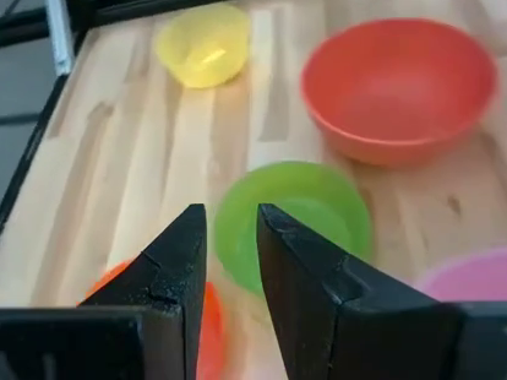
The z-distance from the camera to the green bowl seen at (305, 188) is 35.4 cm.
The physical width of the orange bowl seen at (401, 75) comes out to 14.6 cm.
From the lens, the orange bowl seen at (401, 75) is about 38.3 cm away.
